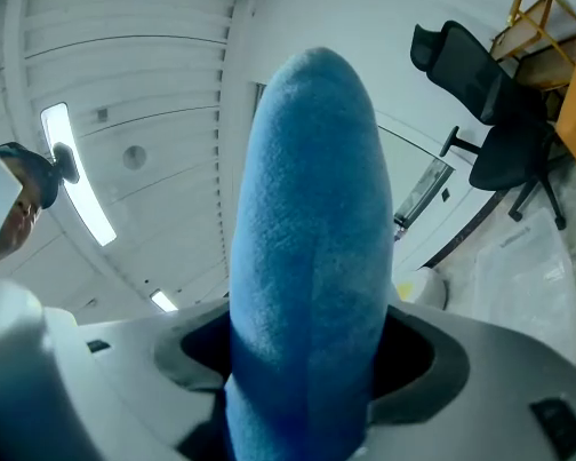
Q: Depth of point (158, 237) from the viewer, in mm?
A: The camera is 2071 mm from point (158, 237).
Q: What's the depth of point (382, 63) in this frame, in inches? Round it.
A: I'd estimate 30 in.
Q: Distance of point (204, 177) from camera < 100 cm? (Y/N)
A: N
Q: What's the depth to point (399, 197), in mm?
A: It's about 1391 mm away.
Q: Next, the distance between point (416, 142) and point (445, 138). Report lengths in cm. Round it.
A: Just about 21 cm.
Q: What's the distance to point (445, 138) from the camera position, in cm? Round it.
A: I'd say 80 cm.
